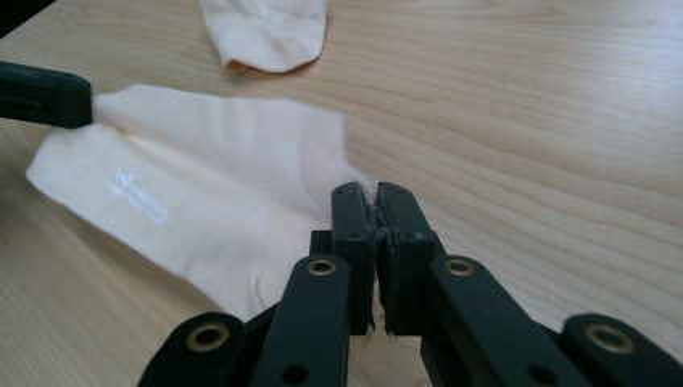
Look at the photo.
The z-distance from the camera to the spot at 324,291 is 7cm.
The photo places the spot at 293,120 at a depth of 15cm.
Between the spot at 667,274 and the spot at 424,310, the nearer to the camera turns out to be the spot at 424,310.
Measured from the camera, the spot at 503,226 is 15cm away.
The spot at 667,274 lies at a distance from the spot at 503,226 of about 6cm.
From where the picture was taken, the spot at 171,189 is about 15cm away.
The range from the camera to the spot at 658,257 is 13cm.
